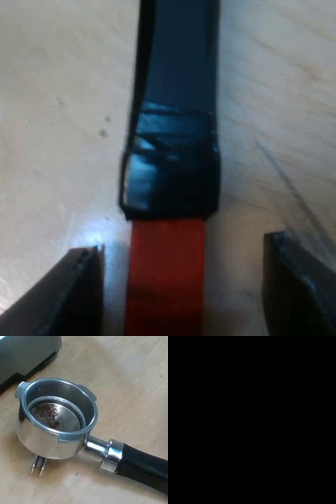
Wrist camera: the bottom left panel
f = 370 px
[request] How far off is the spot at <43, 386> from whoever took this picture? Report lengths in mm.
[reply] 296 mm.
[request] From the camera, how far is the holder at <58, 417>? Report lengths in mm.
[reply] 299 mm.
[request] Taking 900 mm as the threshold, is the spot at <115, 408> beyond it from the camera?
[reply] No.
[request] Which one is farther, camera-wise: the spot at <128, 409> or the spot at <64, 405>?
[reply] The spot at <128, 409>.
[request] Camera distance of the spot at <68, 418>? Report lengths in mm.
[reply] 300 mm.
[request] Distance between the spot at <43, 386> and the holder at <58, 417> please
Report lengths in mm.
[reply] 27 mm.
